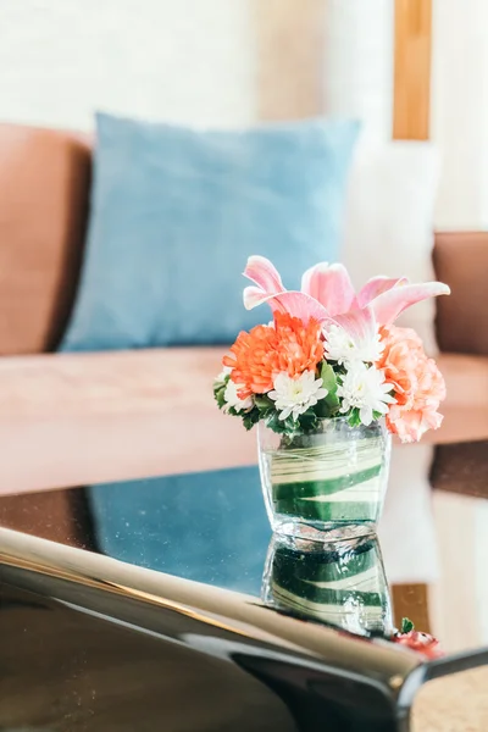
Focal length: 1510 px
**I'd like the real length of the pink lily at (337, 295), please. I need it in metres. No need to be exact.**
0.15 meters.

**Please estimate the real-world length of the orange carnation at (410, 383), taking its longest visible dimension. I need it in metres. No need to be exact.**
0.08 meters.

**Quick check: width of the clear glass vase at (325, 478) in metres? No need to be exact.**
0.10 meters.

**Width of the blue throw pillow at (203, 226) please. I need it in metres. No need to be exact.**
0.36 meters.

